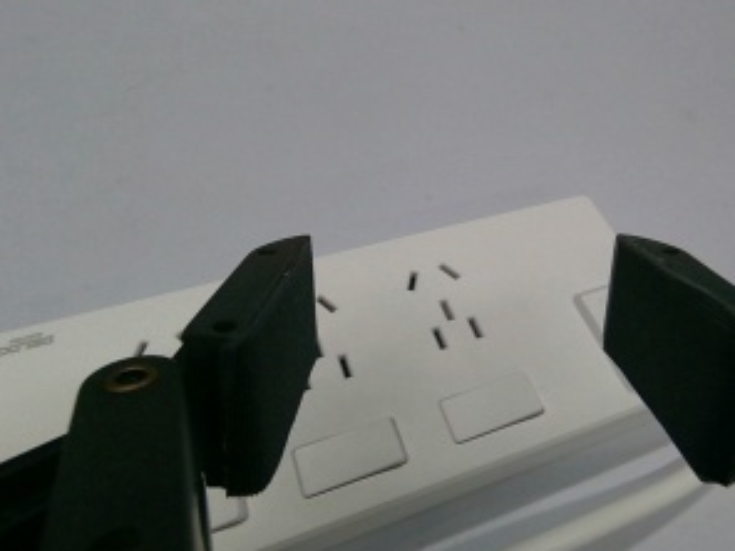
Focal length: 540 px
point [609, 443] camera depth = 18 cm
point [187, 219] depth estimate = 23 cm
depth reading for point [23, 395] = 16 cm
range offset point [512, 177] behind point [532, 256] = 6 cm
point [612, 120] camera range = 28 cm
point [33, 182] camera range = 25 cm
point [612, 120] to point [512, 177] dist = 8 cm
